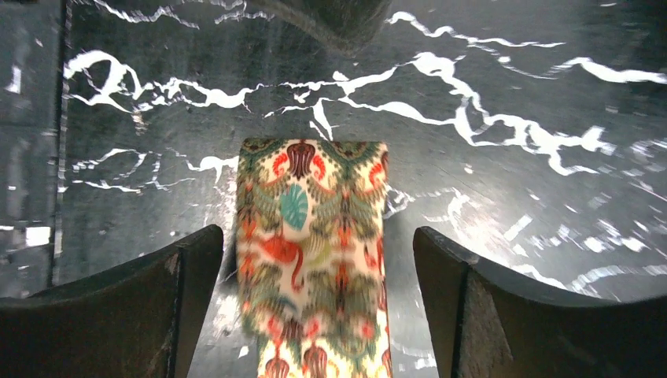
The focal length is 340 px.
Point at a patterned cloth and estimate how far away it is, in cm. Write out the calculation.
Position in the image: (311, 190)
Endpoints: (238, 259), (382, 256)
Span in the image = √((382 − 238)² + (259 − 256)²) = 144 px
True span ≈ 5.6 cm
Distance = focal length × true span / span in the image = 340 × 5.6 / 144 = 13.2 cm
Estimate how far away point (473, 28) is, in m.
0.18
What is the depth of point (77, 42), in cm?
16.8
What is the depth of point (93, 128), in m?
0.17
